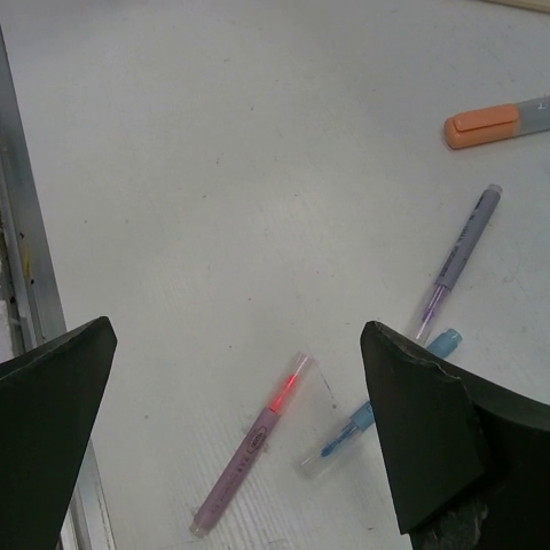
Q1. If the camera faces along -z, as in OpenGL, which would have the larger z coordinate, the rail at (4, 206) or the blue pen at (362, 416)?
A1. the blue pen

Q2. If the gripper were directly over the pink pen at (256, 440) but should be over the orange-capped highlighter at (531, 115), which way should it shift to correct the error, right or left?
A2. right

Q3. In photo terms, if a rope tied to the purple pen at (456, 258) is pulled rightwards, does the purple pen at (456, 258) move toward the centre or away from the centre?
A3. away from the centre

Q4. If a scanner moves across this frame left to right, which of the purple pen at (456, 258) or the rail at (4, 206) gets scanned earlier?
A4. the rail

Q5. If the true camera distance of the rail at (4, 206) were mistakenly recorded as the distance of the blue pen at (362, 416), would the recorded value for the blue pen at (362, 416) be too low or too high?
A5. too high

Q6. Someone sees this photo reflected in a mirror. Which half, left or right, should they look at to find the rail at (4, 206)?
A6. right

